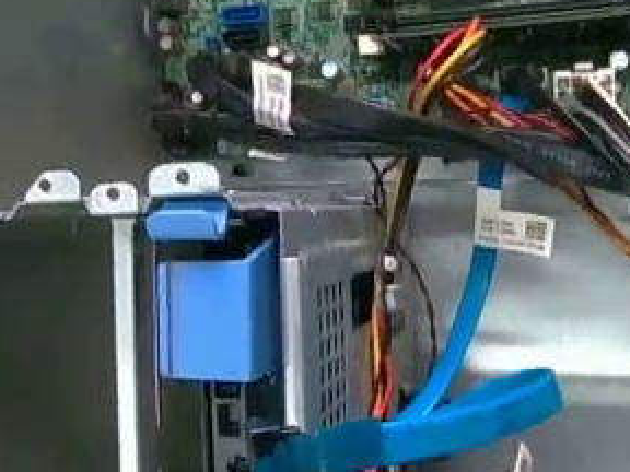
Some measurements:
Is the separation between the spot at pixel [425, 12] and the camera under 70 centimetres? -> yes
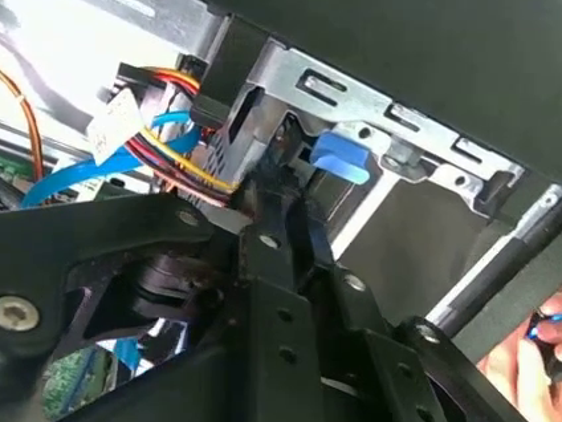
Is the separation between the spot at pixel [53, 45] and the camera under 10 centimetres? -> no
